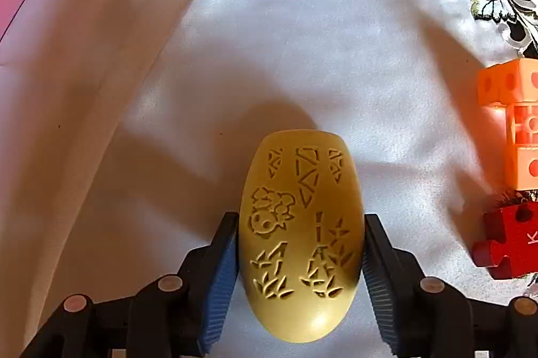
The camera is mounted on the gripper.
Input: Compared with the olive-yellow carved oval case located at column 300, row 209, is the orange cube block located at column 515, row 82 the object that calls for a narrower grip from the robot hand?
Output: yes
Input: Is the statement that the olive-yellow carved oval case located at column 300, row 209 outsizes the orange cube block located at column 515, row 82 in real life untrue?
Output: no
